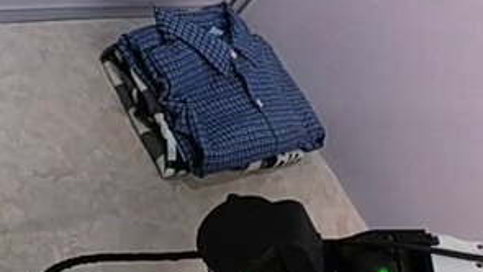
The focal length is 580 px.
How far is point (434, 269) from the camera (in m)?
0.356
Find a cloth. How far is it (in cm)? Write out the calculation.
Position in the image: (230, 99)
Endpoints: (172, 9), (261, 157)
Size in the image = √((261 - 172)² + (157 - 9)²) = 173 px
True size ≈ 22.3 cm
Depth = focal length · true size / size in the image = 580 · 22.3 / 173 = 74.8 cm
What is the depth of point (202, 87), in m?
0.723
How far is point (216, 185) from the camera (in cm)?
70.9
